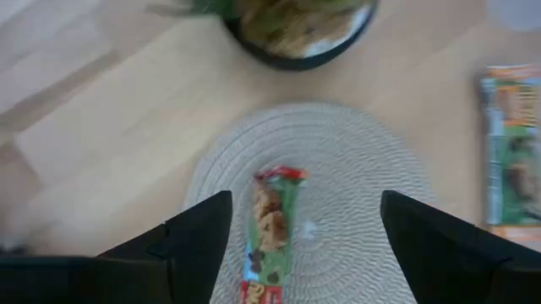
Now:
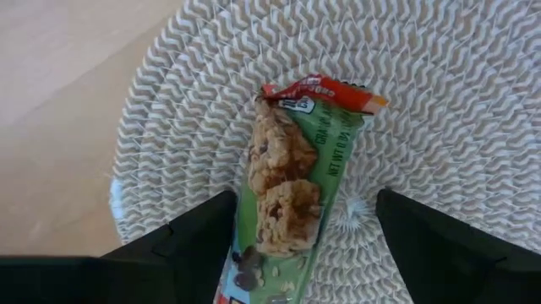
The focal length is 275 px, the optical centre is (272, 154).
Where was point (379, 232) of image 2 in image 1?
[325, 240]
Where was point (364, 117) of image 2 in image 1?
[300, 181]
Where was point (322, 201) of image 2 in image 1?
[288, 221]
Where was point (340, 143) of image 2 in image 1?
[291, 193]
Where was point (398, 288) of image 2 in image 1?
[341, 272]
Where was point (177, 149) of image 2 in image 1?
hidden
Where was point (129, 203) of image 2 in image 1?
hidden
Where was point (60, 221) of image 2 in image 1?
hidden
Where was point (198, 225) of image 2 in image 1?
on the gripper
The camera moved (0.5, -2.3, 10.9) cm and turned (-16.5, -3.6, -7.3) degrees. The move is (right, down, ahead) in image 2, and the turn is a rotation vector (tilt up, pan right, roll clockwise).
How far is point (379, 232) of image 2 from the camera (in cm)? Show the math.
Match in image 1: (325, 240)
Lens distortion: small
Corrected for the turn = (325, 240) rotated by (16.5, 3.6, 7.3) degrees = (334, 166)
Disparity in y = 166 - 232 = -66 px
Pixels from centre = 166 - 154 = 12 px
Depth = (focal length * move down - pixels from centre * move ahead) / disparity = (275 * (-2.3) - 12 * 10.9) / (-66) = (-632.5 - 130.8) / (-66) = -763.3 / (-66) = 11.6 cm
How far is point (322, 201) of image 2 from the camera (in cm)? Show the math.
Match in image 1: (288, 221)
Lens distortion: small
Corrected for the turn = (288, 221) rotated by (16.5, 3.6, 7.3) degrees = (301, 143)
Disparity in y = 143 - 201 = -58 px
Pixels from centre = 143 - 154 = -11 px
Depth = (focal length * move down - pixels from centre * move ahead) / disparity = (275 * (-2.3) - (-11) * 10.9) / (-58) = (-632.5 - (-119.9)) / (-58) = -512.6 / (-58) = 8.8 cm
